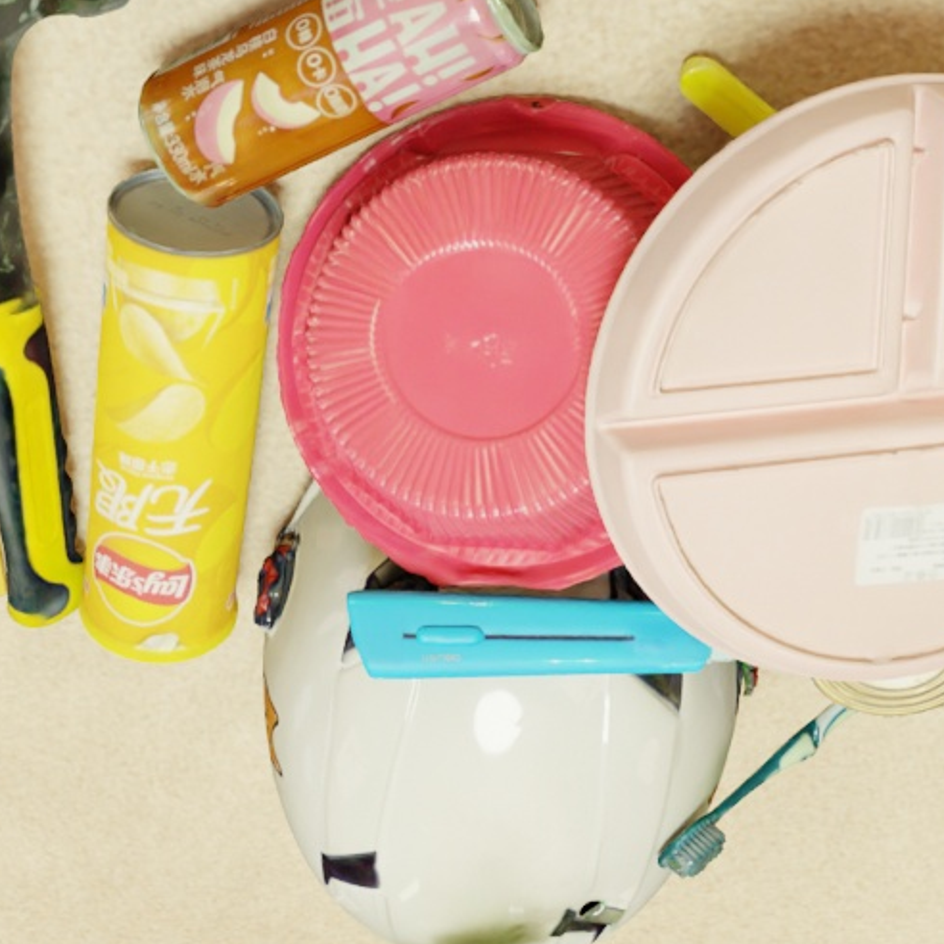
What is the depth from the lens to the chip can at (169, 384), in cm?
74.3
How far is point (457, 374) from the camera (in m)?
0.626
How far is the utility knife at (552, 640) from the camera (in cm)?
67.6
